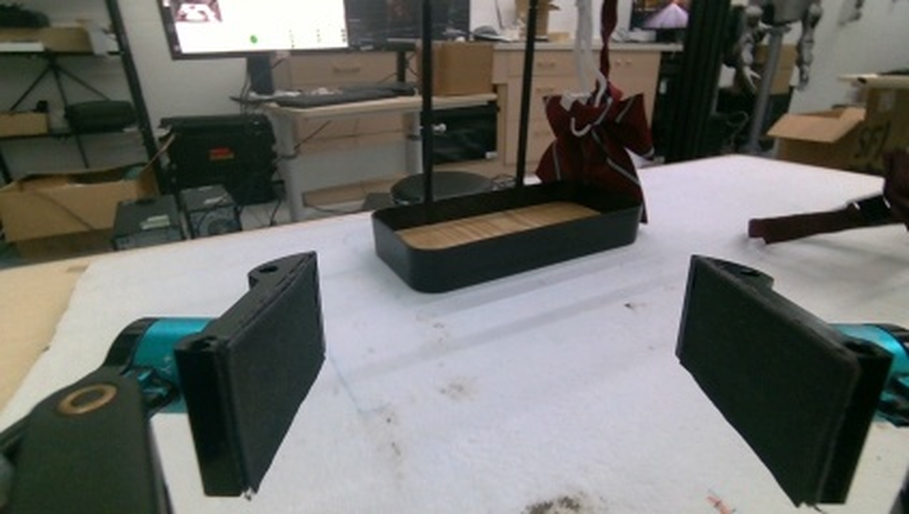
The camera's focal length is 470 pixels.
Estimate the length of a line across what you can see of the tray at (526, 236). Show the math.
Physical size ≈ 20.2 cm
Edge pixels: (379, 255), (641, 214)
Size in pixels = √((641 − 379)² + (255 − 214)²) = 265 px
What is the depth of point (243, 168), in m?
2.522
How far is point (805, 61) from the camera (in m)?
3.138
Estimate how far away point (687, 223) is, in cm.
40.9
